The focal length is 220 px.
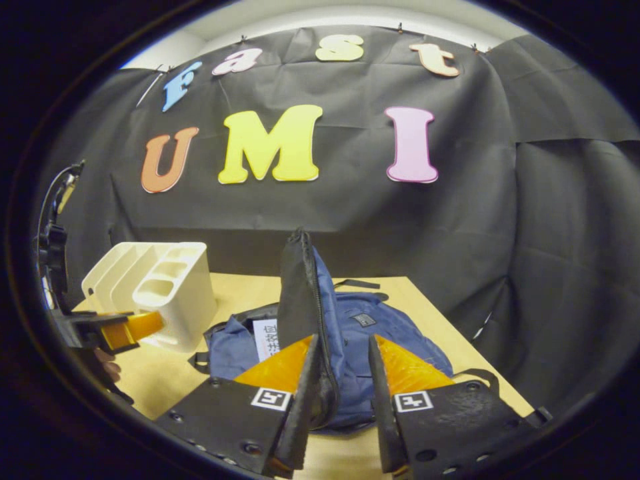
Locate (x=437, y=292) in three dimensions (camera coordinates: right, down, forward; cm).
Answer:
(41.5, 20.5, 67.9)

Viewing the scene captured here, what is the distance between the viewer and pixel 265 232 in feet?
2.261

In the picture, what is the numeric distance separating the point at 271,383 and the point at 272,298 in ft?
1.769

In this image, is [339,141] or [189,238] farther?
[189,238]

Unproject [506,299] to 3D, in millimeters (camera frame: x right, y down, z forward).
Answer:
(647, 221, 530)

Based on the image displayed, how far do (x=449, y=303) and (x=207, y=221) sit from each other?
0.942m

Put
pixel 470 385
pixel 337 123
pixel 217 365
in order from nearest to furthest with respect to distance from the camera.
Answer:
pixel 470 385 → pixel 217 365 → pixel 337 123

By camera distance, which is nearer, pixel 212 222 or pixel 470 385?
pixel 470 385

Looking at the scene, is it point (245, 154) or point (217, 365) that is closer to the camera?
point (217, 365)

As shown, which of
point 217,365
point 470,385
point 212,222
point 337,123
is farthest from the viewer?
point 212,222

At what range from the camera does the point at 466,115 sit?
19.70 inches

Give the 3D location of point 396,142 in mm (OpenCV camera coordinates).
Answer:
(217, -339, 569)

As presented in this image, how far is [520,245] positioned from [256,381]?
77.7cm

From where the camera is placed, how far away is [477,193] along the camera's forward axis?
55.5 centimetres

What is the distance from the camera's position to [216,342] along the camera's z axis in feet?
1.092

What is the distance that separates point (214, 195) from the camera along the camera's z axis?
0.697 meters

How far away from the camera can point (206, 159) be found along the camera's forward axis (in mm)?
677

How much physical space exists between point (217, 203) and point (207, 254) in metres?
0.218

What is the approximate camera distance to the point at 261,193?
67.8 centimetres

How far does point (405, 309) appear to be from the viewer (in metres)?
0.527

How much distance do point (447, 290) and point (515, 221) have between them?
0.375 m

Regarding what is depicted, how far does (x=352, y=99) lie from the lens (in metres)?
0.585

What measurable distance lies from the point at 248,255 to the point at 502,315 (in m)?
0.947
